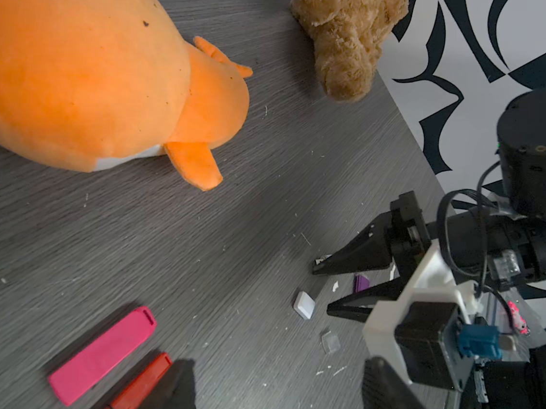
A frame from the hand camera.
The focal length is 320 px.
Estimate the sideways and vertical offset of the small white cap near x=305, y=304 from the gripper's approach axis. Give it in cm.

right by 2.8; down by 12.5

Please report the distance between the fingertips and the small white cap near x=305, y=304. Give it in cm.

20.2

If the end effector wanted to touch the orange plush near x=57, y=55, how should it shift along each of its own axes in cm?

left by 9.2; up by 7.6; forward by 8.6

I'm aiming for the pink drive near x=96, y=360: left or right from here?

left

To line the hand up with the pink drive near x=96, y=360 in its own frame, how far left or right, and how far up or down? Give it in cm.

left by 9.9; down by 6.9

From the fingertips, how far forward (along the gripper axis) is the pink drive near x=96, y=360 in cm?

5.9

